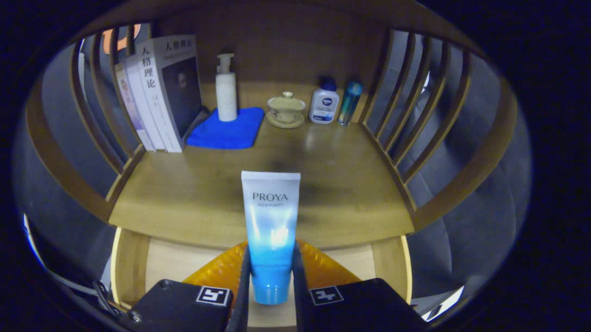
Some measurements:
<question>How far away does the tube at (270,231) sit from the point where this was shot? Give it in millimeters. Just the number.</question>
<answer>118</answer>
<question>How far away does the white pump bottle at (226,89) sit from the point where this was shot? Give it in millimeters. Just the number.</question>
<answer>319</answer>
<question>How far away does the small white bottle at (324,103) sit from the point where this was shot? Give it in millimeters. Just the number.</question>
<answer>353</answer>
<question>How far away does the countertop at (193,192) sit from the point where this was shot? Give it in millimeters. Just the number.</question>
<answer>252</answer>
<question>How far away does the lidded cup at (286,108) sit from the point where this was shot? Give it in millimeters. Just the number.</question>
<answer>333</answer>
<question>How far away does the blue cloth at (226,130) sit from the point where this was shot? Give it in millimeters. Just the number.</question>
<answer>340</answer>
